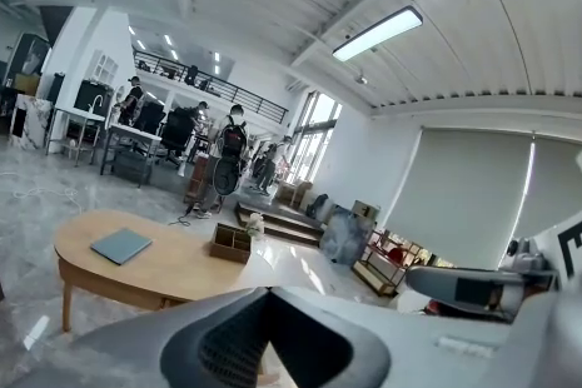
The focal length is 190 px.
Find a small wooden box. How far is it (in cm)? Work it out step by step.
Pixel: (230, 240)
Opposite edges: (213, 239), (250, 249)
Apparent size = sqrt((250 - 213)^2 + (249 - 239)^2) = 38 px
True size ≈ 20.0 cm
Distance = focal length * true size / apparent size = 190 * 20.0 / 38 = 100.0 cm
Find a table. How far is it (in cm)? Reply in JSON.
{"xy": [150, 269], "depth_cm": 58.3}
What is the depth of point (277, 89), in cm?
516.4
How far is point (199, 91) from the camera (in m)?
4.85
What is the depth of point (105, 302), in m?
0.71
